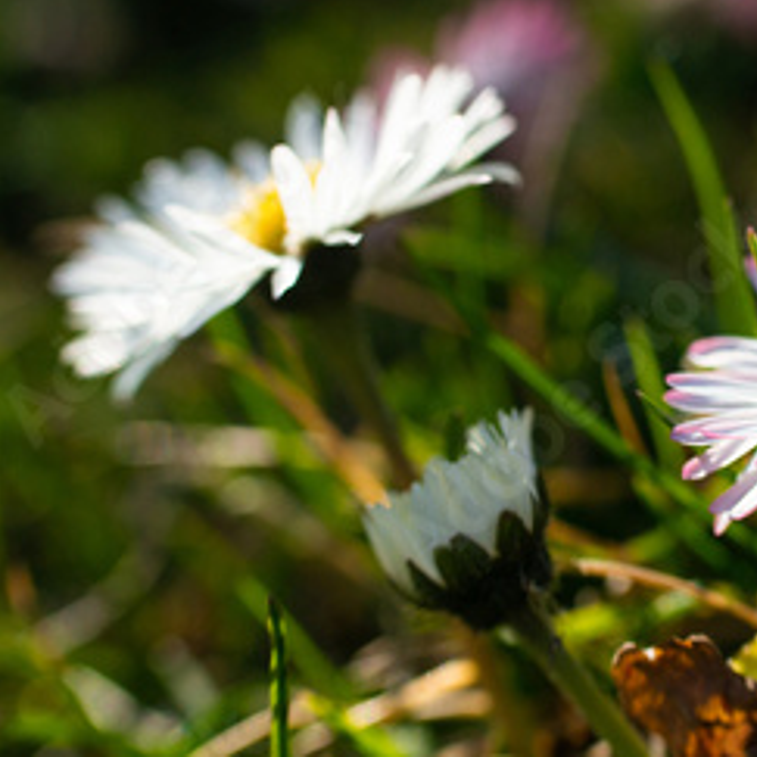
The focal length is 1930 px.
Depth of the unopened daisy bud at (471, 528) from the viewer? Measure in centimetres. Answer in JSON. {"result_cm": 8.7}
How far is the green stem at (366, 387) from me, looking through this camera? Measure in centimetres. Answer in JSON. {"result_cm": 10.6}
